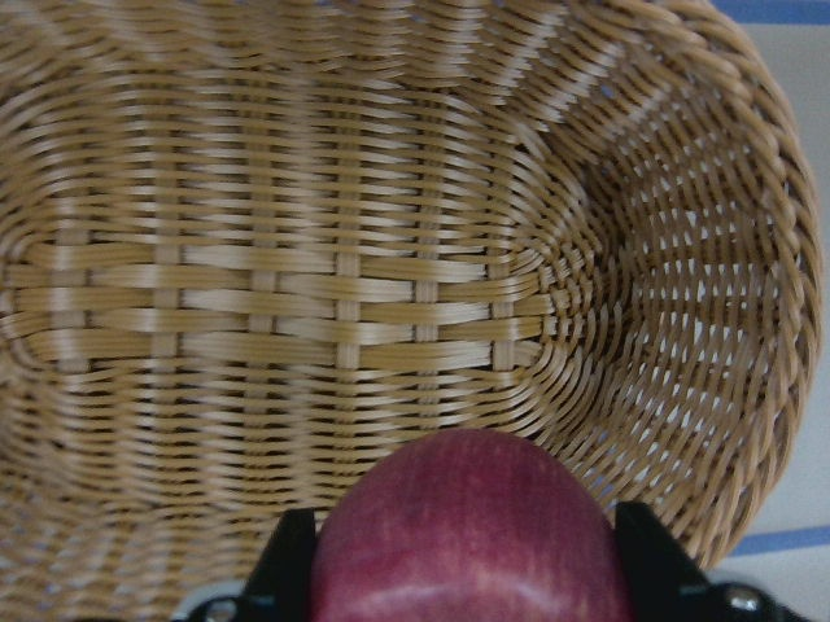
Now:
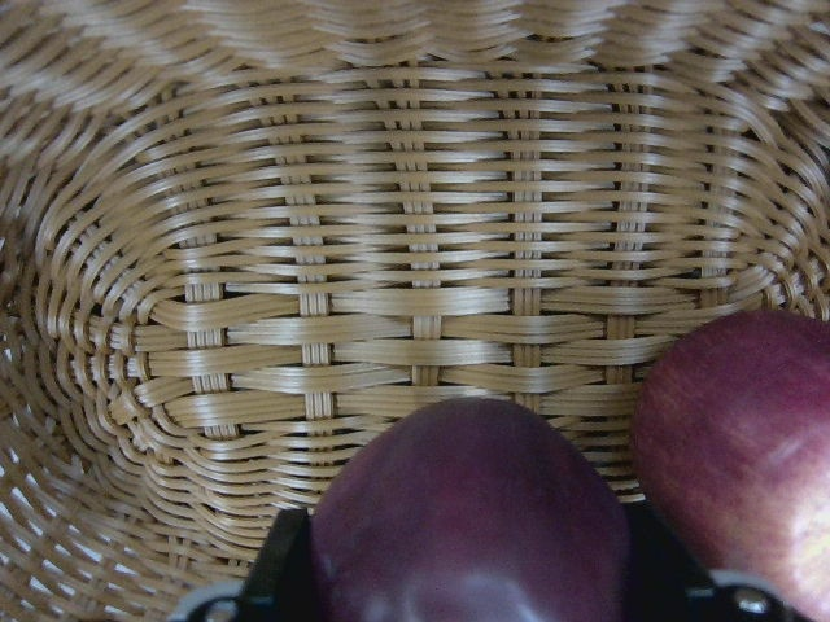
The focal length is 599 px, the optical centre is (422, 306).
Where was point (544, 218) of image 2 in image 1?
[362, 197]
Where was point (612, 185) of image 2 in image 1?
[417, 177]
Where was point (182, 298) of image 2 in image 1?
[53, 241]
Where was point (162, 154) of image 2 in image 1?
[51, 120]
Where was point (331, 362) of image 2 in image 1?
[178, 307]
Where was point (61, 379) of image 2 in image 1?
out of view
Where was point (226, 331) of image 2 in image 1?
[88, 272]
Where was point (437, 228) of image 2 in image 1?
[275, 198]
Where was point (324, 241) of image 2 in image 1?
[181, 201]
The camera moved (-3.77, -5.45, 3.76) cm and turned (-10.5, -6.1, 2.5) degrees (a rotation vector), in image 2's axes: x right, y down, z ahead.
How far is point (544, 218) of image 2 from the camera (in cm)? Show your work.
Same point in image 1: (362, 197)
Lens distortion: small
Without the rotation = (362, 197) rotated by (10.5, 6.1, -2.5) degrees = (417, 81)
Parallax in y = 81 - 218 = -137 px
Pixels from centre = 81 - 306 = -225 px
Depth = (focal length × move down - pixels from centre × move ahead) / parallax = (599 × (-5.45) - (-225) × 3.76) / (-137) = (-3264.55 - (-846)) / (-137) = -2418.55 / (-137) = 17.7 cm
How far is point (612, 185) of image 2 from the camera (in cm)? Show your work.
Same point in image 1: (417, 177)
Lens distortion: small
Without the rotation = (417, 177) rotated by (10.5, 6.1, -2.5) degrees = (474, 54)
Parallax in x = 474 - 612 = -138 px
Pixels from centre = 474 - 422 = 52 px
Depth = (focal length × move right - pixels from centre × move ahead) / parallax = (599 × (-3.77) - 52 × 3.76) / (-138) = (-2258.23 - 195.52) / (-138) = -2453.75 / (-138) = 17.8 cm
